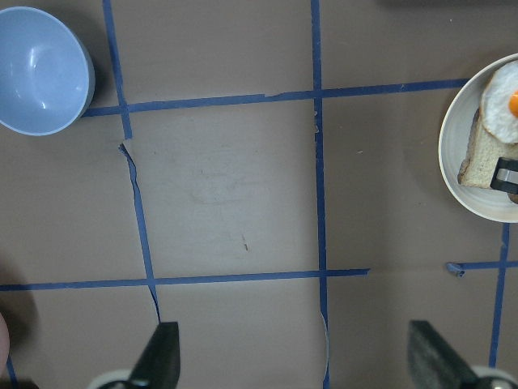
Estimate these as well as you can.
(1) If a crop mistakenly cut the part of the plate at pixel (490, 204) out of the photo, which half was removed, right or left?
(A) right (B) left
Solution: A
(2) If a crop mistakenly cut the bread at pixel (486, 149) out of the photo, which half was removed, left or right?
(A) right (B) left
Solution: A
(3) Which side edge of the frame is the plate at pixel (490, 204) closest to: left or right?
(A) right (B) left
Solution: A
